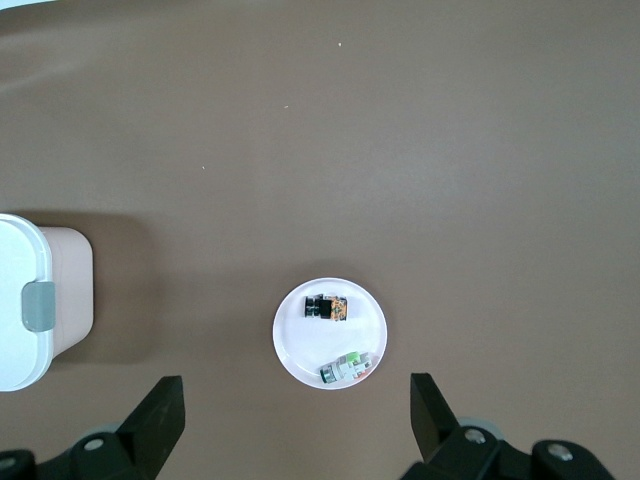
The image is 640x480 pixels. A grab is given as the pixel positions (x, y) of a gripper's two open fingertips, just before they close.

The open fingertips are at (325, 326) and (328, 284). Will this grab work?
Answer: Yes

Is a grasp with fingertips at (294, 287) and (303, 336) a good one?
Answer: No

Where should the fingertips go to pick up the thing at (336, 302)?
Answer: [[325, 321], [326, 289]]

